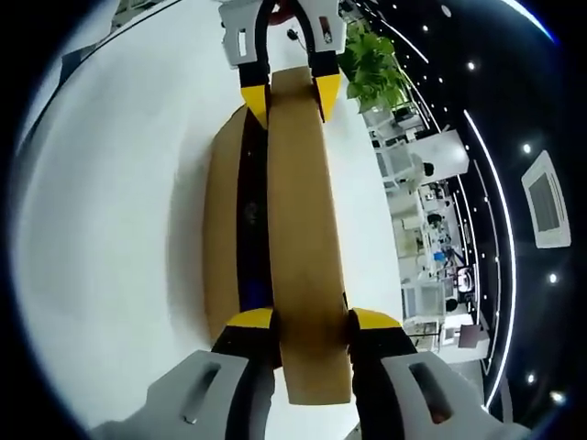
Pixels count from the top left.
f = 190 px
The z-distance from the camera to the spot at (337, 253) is 10.8 cm.
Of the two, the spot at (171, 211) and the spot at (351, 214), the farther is the spot at (351, 214).
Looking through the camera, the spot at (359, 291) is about 48.2 cm away.
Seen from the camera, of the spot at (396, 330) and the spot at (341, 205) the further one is the spot at (341, 205).
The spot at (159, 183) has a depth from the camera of 17.5 cm.
